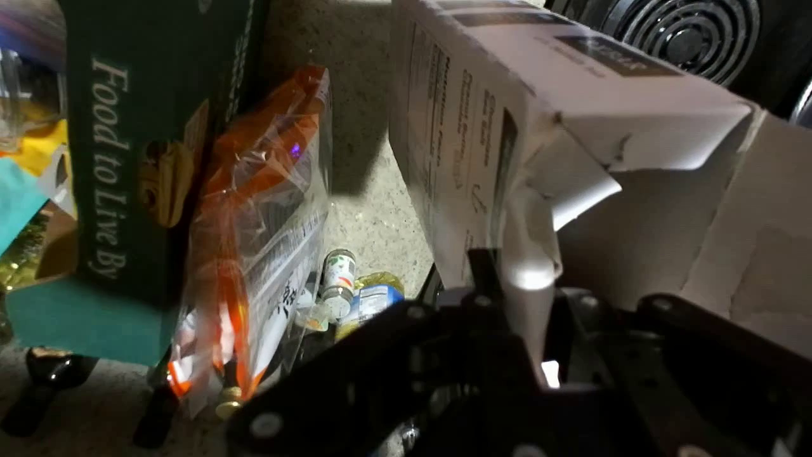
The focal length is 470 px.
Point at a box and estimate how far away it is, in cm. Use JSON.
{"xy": [162, 56], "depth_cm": 25.9}
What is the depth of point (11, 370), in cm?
55.4
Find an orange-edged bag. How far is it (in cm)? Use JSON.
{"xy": [257, 224], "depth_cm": 37.8}
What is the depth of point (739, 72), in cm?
53.5
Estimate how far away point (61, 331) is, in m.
0.38
